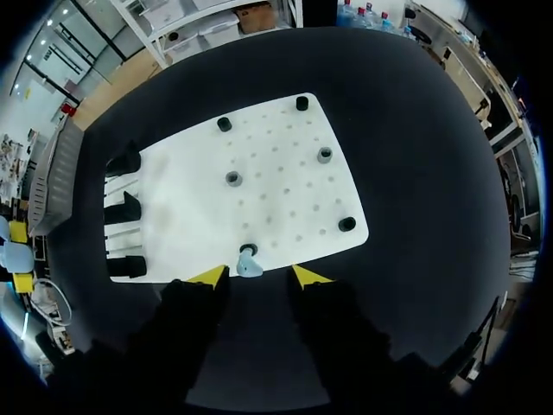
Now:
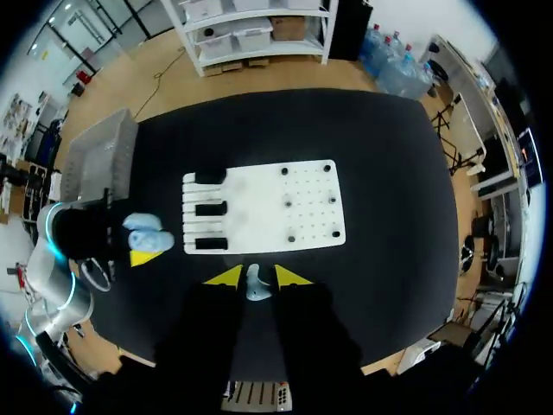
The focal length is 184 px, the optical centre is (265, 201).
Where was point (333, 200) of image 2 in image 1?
[327, 154]
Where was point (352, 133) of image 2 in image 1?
[336, 60]
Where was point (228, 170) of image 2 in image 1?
[148, 148]
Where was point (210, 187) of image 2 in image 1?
[127, 179]
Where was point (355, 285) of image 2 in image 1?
[394, 314]
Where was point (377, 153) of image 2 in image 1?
[381, 81]
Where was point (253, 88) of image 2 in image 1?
hidden
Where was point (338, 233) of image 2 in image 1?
[351, 222]
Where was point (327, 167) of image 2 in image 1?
[303, 101]
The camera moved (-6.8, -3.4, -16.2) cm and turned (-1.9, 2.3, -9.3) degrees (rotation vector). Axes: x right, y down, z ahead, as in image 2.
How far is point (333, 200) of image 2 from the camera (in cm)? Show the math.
Same point in image 1: (327, 154)
Lens distortion: small
With the camera's turn undone = (327, 154) rotated by (1.9, -2.3, 9.3) degrees = (327, 158)
Shift in y = 158 - 200 = -42 px
Pixels from centre = 158 - 201 = -43 px
Depth = (focal length * move down - pixels from centre * move ahead) / shift = (184 * (-3.4) - (-43) * (-16.2)) / (-42) = (-625.6 - 696.6) / (-42) = -1322.2 / (-42) = 31.5 cm
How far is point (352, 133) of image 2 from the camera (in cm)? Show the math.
Same point in image 1: (336, 60)
Lens distortion: too large to triangulate
Depth by eye ~ 33.8 cm
